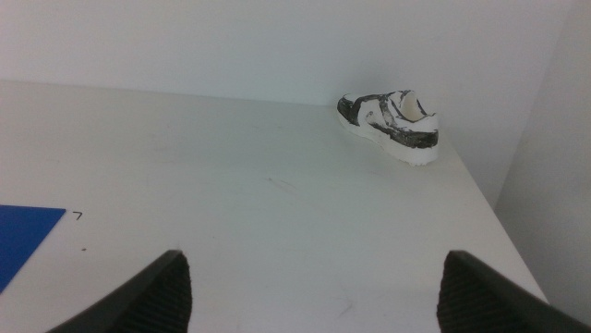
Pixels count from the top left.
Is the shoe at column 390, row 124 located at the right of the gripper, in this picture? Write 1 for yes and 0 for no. 1
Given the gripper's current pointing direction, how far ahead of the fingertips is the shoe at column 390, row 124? Approximately 40.1 cm.
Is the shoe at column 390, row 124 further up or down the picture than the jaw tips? Up.
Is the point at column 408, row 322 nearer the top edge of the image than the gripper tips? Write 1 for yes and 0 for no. 0.
